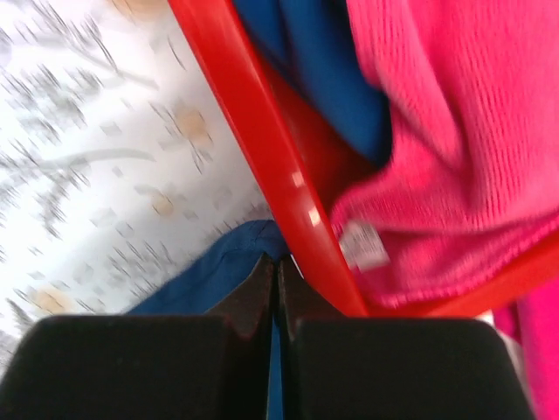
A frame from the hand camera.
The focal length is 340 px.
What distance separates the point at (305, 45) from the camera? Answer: 4.1 in
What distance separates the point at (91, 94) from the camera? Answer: 5.9 in
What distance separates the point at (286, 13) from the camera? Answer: 4.0 in
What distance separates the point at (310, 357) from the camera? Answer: 1.3 in
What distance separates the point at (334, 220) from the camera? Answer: 6.2 in
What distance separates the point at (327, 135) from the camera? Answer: 6.5 in
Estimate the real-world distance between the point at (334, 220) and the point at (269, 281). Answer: 2.4 in
